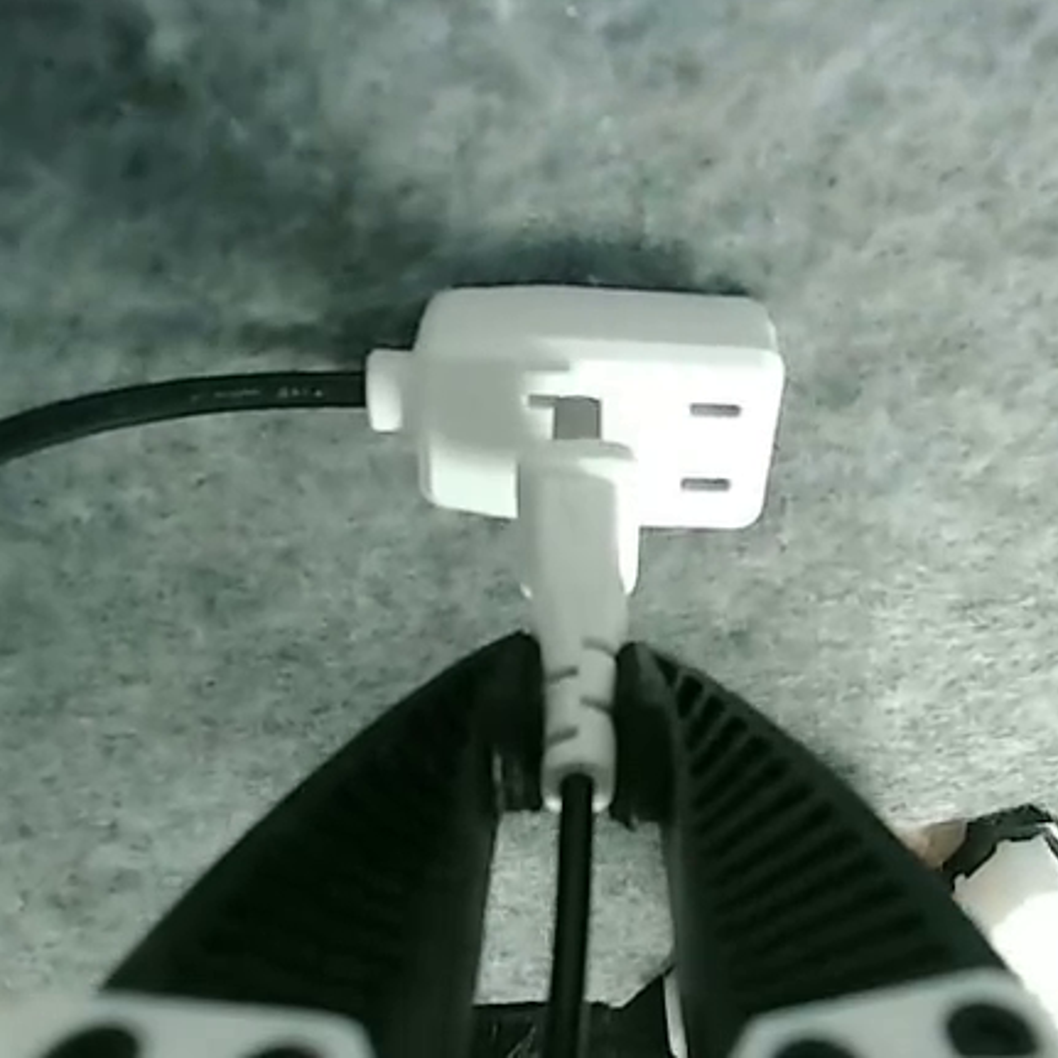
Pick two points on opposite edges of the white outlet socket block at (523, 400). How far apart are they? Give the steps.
Actual size ≈ 5.6 cm
Opposite edges: (370, 391), (777, 417)
Size in the image = √((777 - 370)² + (417 - 391)²) = 408 px
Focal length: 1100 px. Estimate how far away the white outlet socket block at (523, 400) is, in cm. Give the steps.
Distance from the camera = focal length × actual size / size in the image = 1100 × 5.6 / 408 = 15.1 cm
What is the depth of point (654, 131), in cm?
14.4
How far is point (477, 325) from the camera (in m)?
0.15
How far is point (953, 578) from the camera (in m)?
0.20
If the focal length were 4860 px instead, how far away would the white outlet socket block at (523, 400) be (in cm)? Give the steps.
Distance from the camera = focal length × actual size / size in the image = 4860 × 5.6 / 408 = 66.7 cm
